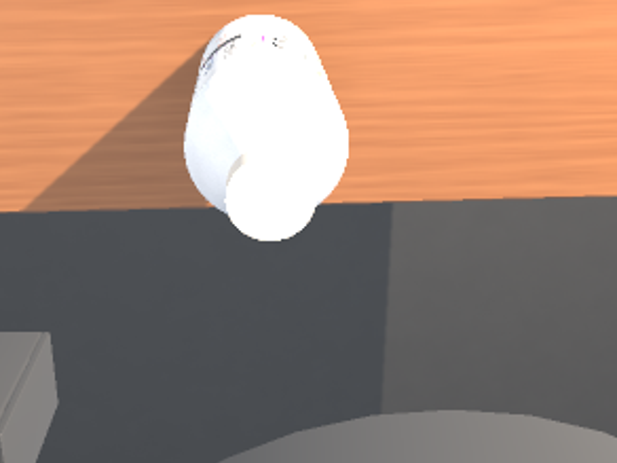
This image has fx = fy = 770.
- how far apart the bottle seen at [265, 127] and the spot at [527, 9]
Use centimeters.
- About 20.8cm.
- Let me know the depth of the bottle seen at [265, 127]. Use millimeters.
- About 270mm.
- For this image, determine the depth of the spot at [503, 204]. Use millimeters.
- About 1482mm.
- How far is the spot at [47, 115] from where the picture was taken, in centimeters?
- About 41.3cm.
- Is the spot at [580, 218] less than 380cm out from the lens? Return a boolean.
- True
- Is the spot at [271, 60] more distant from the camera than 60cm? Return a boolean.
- False
